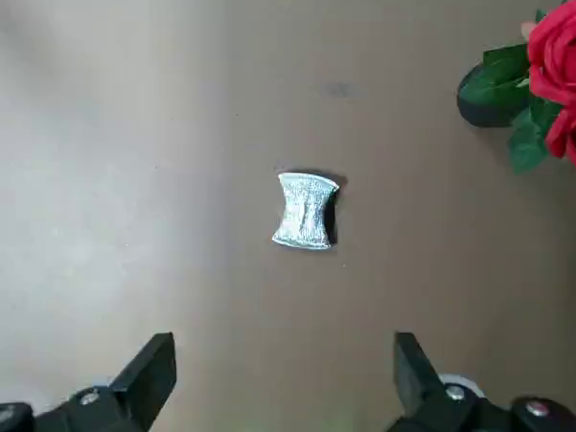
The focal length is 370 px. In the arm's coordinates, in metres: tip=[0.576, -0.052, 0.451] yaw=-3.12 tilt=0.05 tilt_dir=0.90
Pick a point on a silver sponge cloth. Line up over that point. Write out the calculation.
Silver sponge cloth: at (307, 213)
Spot straight below the gripper: (311, 199)
Error right in the picture: about -0.007 m
Error up in the picture: about -0.021 m
Picture right, in the arm's axes = (cos(yaw), sin(yaw)) = (cos(-3.12), sin(-3.12)) = (-1.000, -0.022)
Picture up, in the arm's axes = (-sin(yaw), cos(yaw)) = (0.022, -1.000)
Move = error right * picture right + error up * picture up = -0.007 * (-1.000, -0.022) + (-0.021) * (0.022, -1.000) = (0.007, 0.021) m
Target = tip + move = (0.576, -0.052) + (0.007, 0.021) = (0.583, -0.031) m
Distance to move = sqrt(0.007^2 + 0.021^2) = 0.022 m
Lined up to begin with (within 0.02 m)? 0.022 >= 0.02, so no
